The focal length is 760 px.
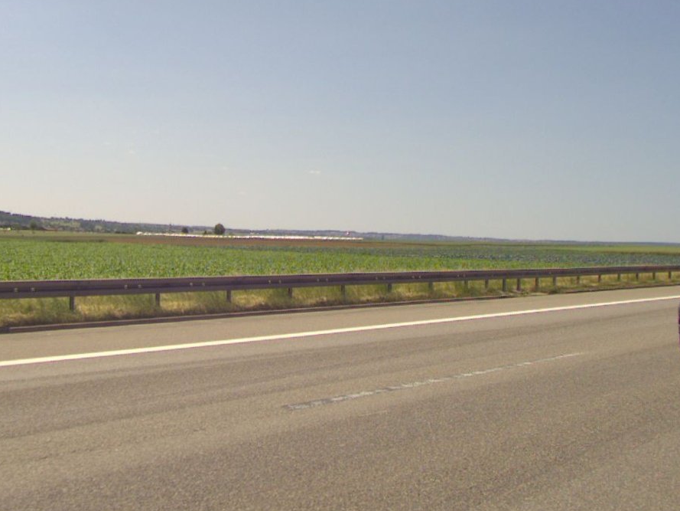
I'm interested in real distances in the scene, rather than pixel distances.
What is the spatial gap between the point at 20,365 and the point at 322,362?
3.77 meters

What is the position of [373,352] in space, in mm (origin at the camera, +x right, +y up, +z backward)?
(437, -1310, -10960)

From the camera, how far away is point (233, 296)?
61.7 feet

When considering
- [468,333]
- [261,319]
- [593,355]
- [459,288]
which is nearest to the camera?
[593,355]

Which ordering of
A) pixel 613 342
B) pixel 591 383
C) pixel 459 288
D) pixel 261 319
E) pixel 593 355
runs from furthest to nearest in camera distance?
pixel 459 288, pixel 261 319, pixel 613 342, pixel 593 355, pixel 591 383

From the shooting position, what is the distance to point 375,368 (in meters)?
9.56

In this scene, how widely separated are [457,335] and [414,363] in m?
3.25

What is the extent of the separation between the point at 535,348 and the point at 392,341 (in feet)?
6.75

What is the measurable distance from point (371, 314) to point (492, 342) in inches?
185

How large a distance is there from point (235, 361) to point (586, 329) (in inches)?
320

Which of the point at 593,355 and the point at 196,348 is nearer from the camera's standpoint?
the point at 196,348

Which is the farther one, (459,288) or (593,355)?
(459,288)

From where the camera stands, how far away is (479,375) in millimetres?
9340

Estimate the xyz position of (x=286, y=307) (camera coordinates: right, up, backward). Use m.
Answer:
(-1.22, -1.12, -17.09)

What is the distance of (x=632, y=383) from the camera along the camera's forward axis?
30.1 ft

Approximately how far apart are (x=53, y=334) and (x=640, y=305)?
52.8ft

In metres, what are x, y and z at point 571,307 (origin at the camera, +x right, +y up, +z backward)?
(5.66, -1.24, -20.52)

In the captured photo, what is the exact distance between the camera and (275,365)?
9.48m

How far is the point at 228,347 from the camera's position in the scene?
11.0m

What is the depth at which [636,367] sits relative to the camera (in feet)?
34.2

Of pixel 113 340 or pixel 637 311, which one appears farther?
pixel 637 311

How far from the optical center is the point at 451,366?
391 inches

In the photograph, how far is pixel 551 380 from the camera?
30.2ft
